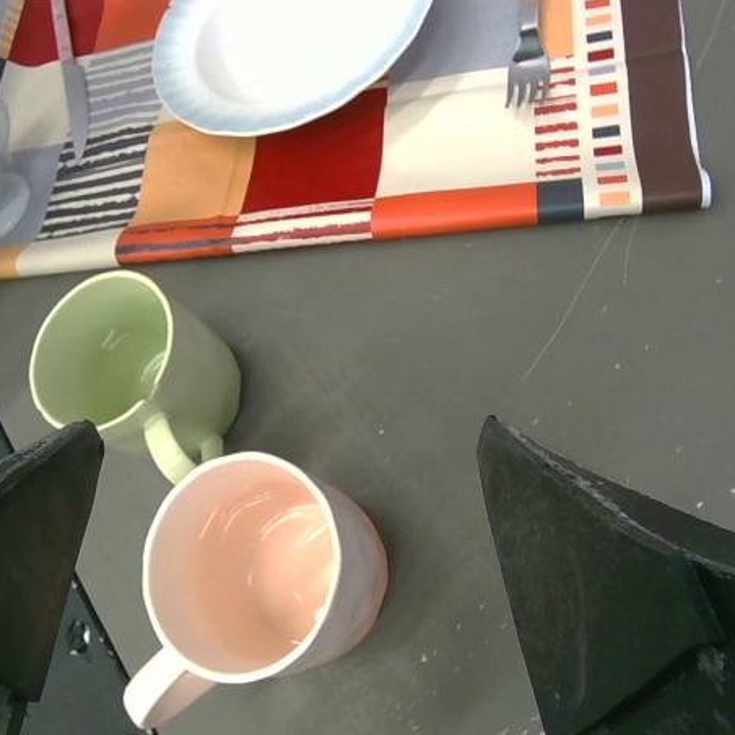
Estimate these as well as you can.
Check: the pink mug lies to the left of the end effector? Reply YES or NO. YES
Check: the white plate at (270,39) lies to the left of the end effector? Reply YES or NO. YES
Check: the fork lies to the left of the end effector? Reply YES or NO. NO
Determine if the end effector, advanced 20 centimeters along its pointing direction, would still be short of the white plate. Reply YES or NO. YES
How much does the wrist need to advance for the fingertips to be even with the fork? 30.0 centimeters
How far should the end effector advance along its axis to be level with the pink mug? 4.6 centimeters
